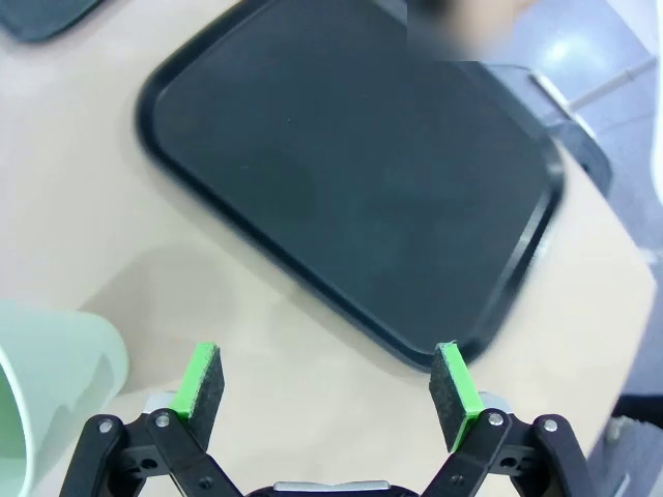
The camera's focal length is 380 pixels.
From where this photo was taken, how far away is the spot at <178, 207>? ~25.2 cm.
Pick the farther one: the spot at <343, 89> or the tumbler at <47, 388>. The spot at <343, 89>.
